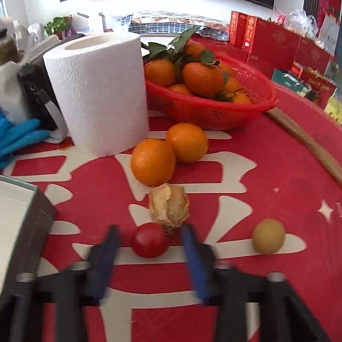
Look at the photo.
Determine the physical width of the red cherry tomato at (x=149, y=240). I'd estimate 2.4 centimeters.
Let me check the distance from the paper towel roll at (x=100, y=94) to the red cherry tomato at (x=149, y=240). Roughly 10.4 centimeters.
